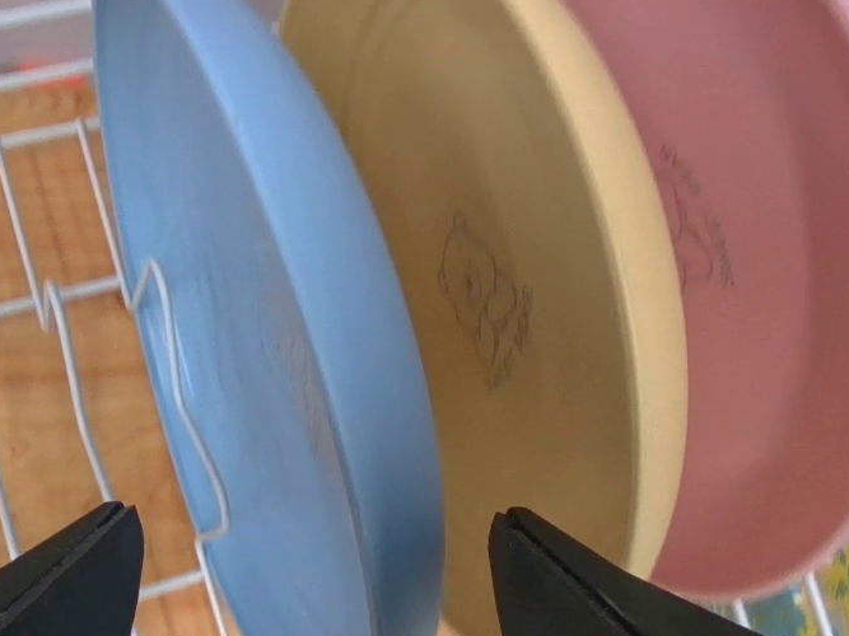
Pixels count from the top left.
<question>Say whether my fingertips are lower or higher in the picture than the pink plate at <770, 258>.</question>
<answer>In the picture, the fingertips appear lower than the pink plate at <770, 258>.</answer>
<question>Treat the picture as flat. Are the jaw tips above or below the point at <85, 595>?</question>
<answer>In the picture, the jaw tips are above the point at <85, 595>.</answer>
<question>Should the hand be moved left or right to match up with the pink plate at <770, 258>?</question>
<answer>My answer: right.</answer>
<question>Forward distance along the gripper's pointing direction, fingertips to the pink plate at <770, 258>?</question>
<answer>The pink plate at <770, 258>: 7.0 centimeters.</answer>
